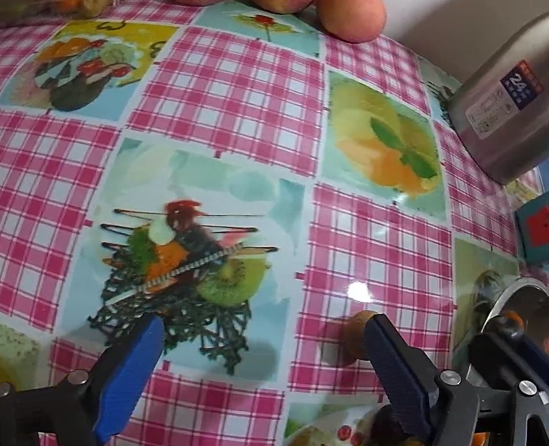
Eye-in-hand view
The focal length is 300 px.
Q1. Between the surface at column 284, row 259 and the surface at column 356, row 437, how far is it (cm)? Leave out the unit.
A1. 11.7

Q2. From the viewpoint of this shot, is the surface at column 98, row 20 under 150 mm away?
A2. no

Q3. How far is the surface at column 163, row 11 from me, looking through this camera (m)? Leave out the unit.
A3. 0.214

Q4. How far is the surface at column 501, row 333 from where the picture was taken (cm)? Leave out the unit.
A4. 10.4

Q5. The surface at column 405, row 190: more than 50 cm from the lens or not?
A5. no

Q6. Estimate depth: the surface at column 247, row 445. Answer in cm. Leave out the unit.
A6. 12.1

